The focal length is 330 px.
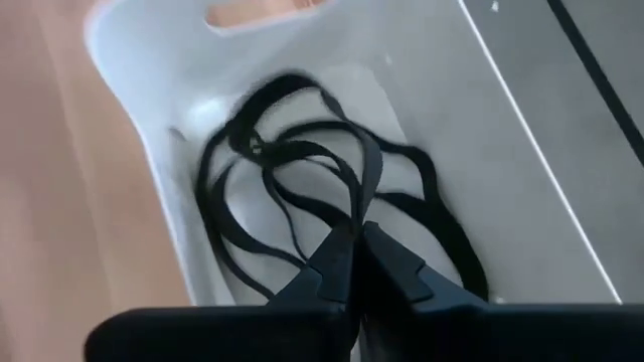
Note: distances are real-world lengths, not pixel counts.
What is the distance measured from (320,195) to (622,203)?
3.998 ft

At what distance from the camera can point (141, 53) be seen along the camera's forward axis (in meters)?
0.127

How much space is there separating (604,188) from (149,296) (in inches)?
49.33

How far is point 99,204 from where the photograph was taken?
0.173 meters

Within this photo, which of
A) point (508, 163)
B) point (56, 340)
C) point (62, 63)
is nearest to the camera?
point (508, 163)

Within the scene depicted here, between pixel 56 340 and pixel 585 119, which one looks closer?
pixel 56 340

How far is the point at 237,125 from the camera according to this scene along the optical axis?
0.184 meters

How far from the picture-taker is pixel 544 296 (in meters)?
0.138

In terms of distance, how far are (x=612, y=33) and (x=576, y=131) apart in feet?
1.363

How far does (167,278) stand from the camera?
0.555ft

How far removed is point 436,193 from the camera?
0.592 ft

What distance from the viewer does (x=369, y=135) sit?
0.634 ft

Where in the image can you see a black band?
[301, 172]

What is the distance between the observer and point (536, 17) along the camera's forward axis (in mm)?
1103

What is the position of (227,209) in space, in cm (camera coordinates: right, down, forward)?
(-5.3, 1.4, 17.4)

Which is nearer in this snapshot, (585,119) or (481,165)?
(481,165)

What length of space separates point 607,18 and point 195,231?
5.087 feet

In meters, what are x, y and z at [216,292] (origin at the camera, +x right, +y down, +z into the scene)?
(-0.057, 0.055, 0.165)
